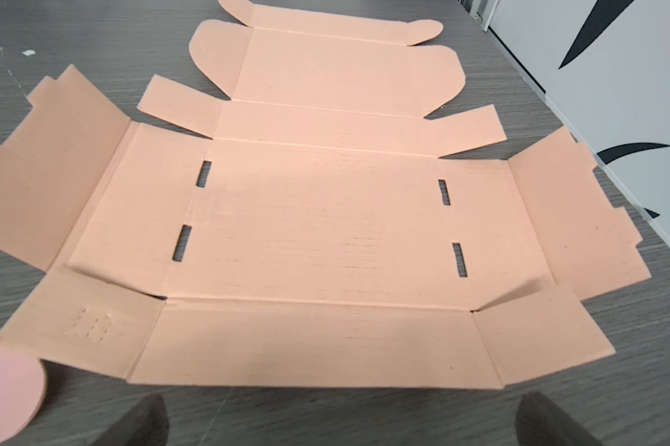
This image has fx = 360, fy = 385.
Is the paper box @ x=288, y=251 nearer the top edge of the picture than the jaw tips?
Yes.
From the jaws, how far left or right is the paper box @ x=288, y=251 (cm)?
The arm's lateral step to align the jaws with the paper box @ x=288, y=251 is 2.7 cm to the left.
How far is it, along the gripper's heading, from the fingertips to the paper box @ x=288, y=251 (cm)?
The forward offset of the paper box @ x=288, y=251 from the gripper's fingertips along the approach axis is 9.3 cm.
